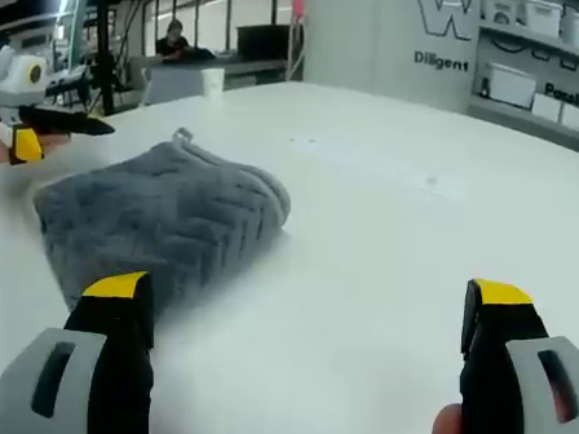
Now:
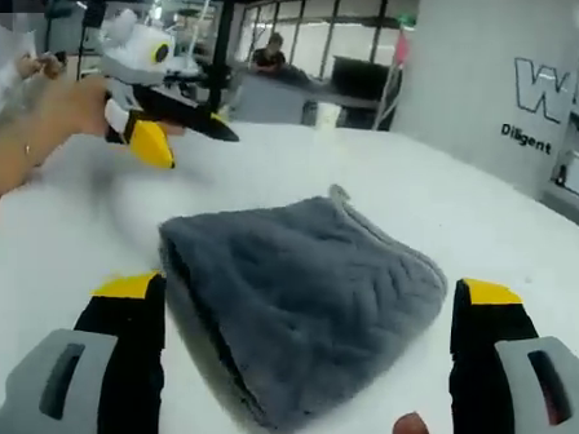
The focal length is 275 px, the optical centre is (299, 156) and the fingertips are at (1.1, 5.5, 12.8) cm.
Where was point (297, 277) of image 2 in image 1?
[115, 205]
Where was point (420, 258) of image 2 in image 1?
[247, 170]
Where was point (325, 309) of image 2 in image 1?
[132, 226]
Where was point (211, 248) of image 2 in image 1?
[62, 202]
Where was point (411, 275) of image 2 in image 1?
[222, 182]
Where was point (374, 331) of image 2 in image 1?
[174, 239]
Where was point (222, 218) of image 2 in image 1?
[76, 178]
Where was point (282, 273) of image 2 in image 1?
[105, 206]
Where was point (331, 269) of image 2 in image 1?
[144, 192]
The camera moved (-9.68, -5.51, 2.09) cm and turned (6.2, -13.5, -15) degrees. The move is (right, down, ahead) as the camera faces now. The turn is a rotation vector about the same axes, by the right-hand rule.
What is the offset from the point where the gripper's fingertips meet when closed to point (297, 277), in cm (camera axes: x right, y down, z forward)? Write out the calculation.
Same point in image 1: (115, 205)
Lens distortion: too large to triangulate
Depth ≈ 17.0 cm
Right of the camera ≈ -0.1 cm
Down from the camera ≈ 8.0 cm
From the fingertips = (right, down, depth) - fingertips = (-0.1, 8.0, 17.0) - (1.1, 5.5, 12.8) = (-1.2, 2.5, 4.2) cm
If I closed now, would that point be between the fingertips? no
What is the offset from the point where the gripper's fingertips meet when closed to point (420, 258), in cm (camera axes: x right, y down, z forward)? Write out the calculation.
Same point in image 1: (247, 170)
Lens distortion: too large to triangulate
Depth ≈ 19.7 cm
Right of the camera ≈ 9.9 cm
Down from the camera ≈ 8.4 cm
From the fingertips = (right, down, depth) - fingertips = (9.9, 8.4, 19.7) - (1.1, 5.5, 12.8) = (8.8, 2.9, 6.9) cm
If I closed now, would that point be between the fingertips? no
